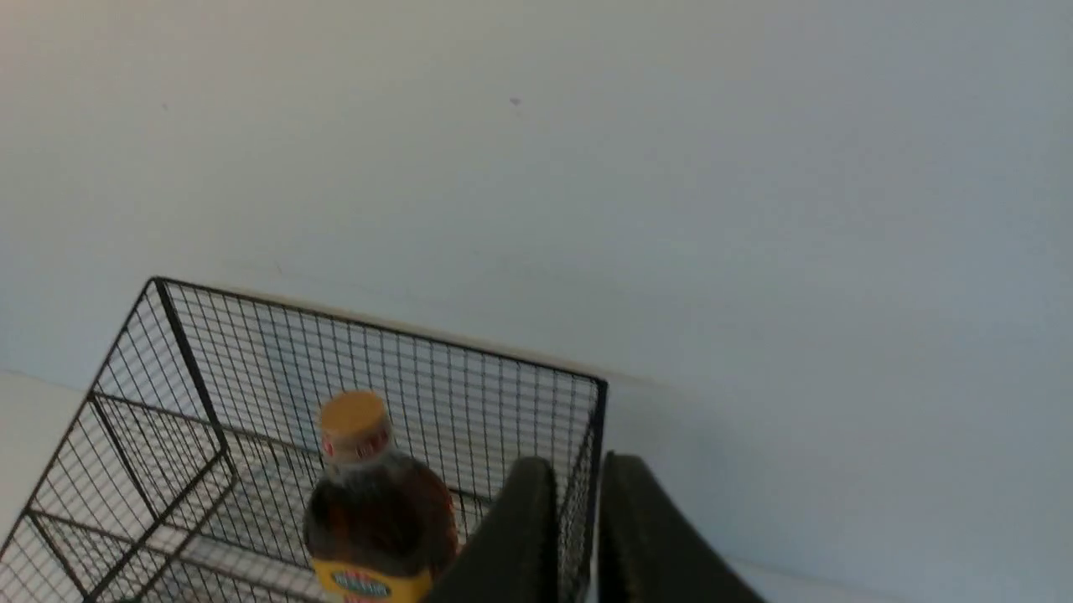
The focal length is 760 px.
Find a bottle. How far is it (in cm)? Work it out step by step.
Location: (369, 503)
Edges: (309, 497), (452, 497)
Span in the image = 452 - 309 = 143 px
Real span: about 8.0 cm
Depth = focal length * real span / span in the image = 760 * 8.0 / 143 = 42.5 cm
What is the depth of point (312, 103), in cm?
47.9
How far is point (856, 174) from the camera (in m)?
0.399
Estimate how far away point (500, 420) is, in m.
0.634
